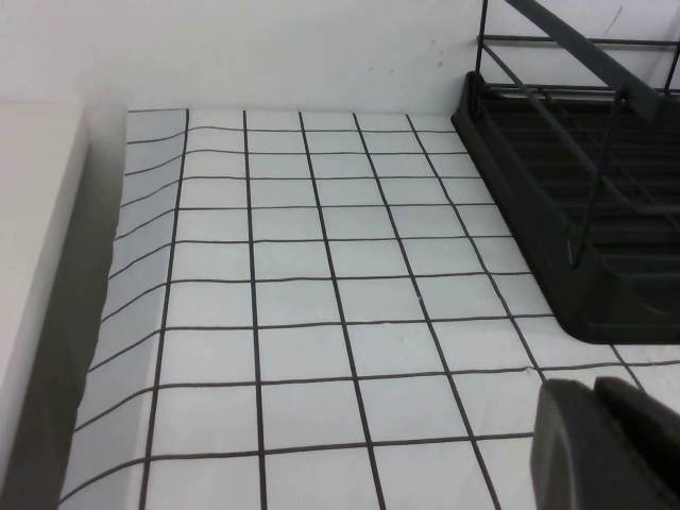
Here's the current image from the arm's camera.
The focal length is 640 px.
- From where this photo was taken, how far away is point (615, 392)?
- Estimated at 10.5 cm.
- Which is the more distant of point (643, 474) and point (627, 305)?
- That would be point (627, 305).
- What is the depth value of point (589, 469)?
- Point (589, 469) sits about 8.3 cm away.
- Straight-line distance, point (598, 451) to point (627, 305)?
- Around 27.9 cm, point to point.
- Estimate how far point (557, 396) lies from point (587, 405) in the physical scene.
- Roughly 0.6 cm.
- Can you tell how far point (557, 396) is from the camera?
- That's 10.6 cm.
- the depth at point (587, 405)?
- Around 10.0 cm.
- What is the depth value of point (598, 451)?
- 8.7 cm, roughly.
